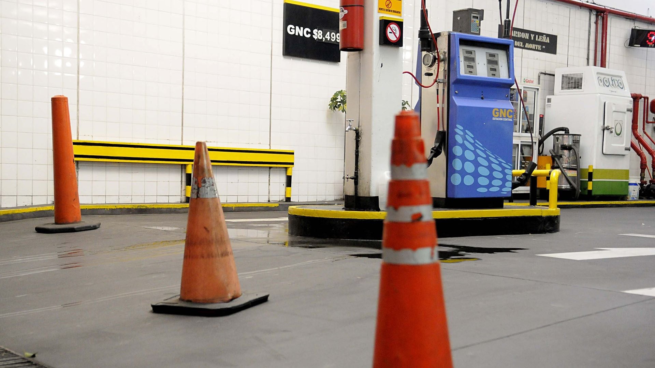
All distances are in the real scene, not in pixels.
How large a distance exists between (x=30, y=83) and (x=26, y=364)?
306 inches

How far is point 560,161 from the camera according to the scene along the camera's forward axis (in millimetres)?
13734

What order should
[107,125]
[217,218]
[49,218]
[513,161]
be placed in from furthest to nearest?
[513,161]
[107,125]
[49,218]
[217,218]

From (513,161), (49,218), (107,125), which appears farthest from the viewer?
(513,161)

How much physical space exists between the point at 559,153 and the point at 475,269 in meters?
10.6

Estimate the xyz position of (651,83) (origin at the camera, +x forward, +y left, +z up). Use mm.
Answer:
(18078, -9456, 2948)

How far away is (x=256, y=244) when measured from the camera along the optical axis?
18.1 feet

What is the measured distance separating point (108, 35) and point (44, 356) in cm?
818

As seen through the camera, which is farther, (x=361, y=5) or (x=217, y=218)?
(x=361, y=5)

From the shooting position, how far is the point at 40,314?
313cm

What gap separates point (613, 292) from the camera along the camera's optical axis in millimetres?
3449

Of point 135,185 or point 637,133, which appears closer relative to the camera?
point 135,185

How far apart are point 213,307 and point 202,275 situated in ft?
0.58

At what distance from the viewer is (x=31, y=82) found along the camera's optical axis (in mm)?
9109

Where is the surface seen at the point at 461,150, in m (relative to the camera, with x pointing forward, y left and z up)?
(6.71, -1.45, 0.36)

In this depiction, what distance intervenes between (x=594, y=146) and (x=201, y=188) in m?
12.7

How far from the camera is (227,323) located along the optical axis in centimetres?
286

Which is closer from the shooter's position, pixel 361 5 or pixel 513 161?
pixel 361 5

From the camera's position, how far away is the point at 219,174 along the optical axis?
428 inches

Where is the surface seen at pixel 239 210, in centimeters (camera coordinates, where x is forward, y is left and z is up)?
(1042, 148, -44)

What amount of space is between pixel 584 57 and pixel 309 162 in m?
9.06

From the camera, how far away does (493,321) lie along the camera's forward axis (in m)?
2.80

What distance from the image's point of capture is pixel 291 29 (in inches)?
456
